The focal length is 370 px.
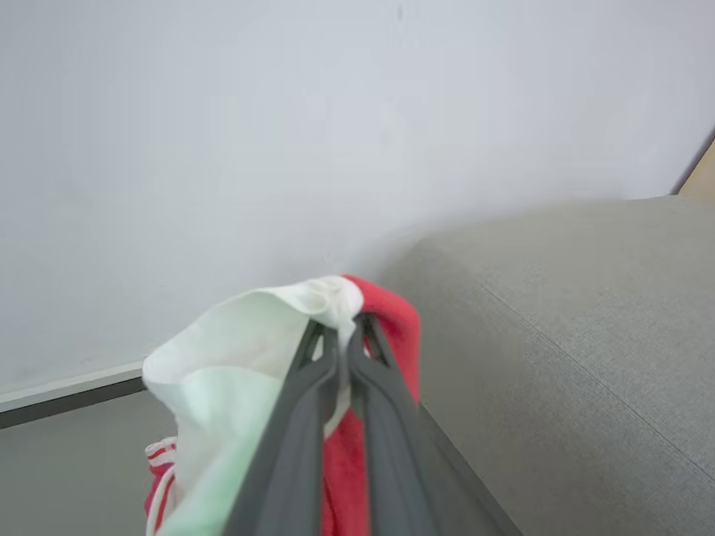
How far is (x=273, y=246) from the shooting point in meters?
0.607

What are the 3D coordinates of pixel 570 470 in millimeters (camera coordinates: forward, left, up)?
(396, -233, -222)

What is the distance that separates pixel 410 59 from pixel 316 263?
362mm

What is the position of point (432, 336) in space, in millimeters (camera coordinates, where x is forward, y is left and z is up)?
(549, -111, -102)

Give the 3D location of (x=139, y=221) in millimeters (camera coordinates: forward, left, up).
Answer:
(465, 291, 63)

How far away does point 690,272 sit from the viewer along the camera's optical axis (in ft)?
1.825

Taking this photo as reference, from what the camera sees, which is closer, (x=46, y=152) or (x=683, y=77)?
(x=46, y=152)

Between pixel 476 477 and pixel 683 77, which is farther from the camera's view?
pixel 683 77

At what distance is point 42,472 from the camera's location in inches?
18.54

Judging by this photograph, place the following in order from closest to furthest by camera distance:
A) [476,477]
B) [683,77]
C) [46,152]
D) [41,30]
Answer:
[41,30] → [46,152] → [476,477] → [683,77]

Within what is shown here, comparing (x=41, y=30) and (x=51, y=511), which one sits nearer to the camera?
(x=41, y=30)

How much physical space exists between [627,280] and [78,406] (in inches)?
34.06

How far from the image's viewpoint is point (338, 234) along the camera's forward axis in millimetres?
672

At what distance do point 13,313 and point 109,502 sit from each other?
0.295m

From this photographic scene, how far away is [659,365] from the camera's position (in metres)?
0.401

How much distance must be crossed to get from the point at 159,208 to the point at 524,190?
2.632 ft

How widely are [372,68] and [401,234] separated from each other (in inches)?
12.92

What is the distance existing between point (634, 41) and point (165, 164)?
96.1 cm

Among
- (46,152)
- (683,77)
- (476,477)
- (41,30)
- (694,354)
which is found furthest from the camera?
(683,77)

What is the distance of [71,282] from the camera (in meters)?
0.458

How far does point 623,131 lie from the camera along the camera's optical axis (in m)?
0.988

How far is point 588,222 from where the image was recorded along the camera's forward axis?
2.136 ft

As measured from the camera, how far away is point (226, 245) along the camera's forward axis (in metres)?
0.558
